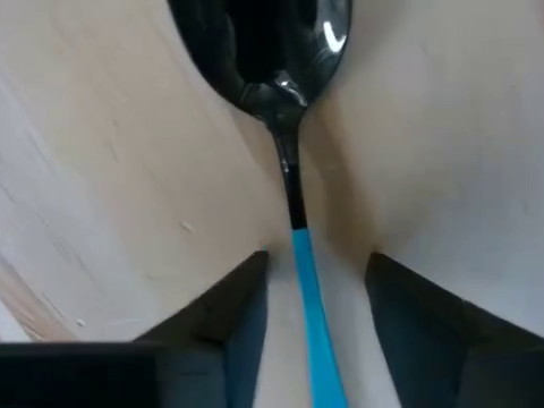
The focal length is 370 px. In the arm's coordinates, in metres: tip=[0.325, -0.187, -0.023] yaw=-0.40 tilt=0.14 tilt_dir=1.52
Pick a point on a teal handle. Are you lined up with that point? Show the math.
Teal handle: at (315, 329)
Spot straight below the gripper: (325, 271)
Gap right in the picture ≈ -0.003 m
Gap up in the picture ≈ -0.012 m
Picture right, in the arm's axes = (cos(yaw), sin(yaw)) = (cos(-0.40), sin(-0.40)) = (0.921, -0.389)
Picture up, in the arm's axes = (-sin(yaw), cos(yaw)) = (0.389, 0.921)
Move = gap right × picture right + gap up × picture up = -0.003 × (0.921, -0.389) + (-0.012) × (0.389, 0.921) = (-0.007, -0.010) m
New position = tip + move = (0.325, -0.187) + (-0.007, -0.010) = (0.318, -0.197) m
Length of the move = √((-0.007)² + (-0.010)²) = 0.012 m
Lined up (within 0.02 m)? 0.012 < 0.02, so yes
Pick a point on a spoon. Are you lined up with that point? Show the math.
Spoon: at (288, 170)
Spot straight below the gripper: (325, 271)
Gap right in the picture ≈ -0.009 m
Gap up in the picture ≈ 0.032 m
Picture right, in the arm's axes = (cos(yaw), sin(yaw)) = (cos(-0.40), sin(-0.40)) = (0.921, -0.389)
Picture up, in the arm's axes = (-sin(yaw), cos(yaw)) = (0.389, 0.921)
Move = gap right × picture right + gap up × picture up = -0.009 × (0.921, -0.389) + 0.032 × (0.389, 0.921) = (0.004, 0.033) m
New position = tip + move = (0.325, -0.187) + (0.004, 0.033) = (0.329, -0.154) m
Length of the move = √(0.004² + 0.033²) = 0.033 m
Lined up (within 0.02 m)? 0.033 ≥ 0.02, so no
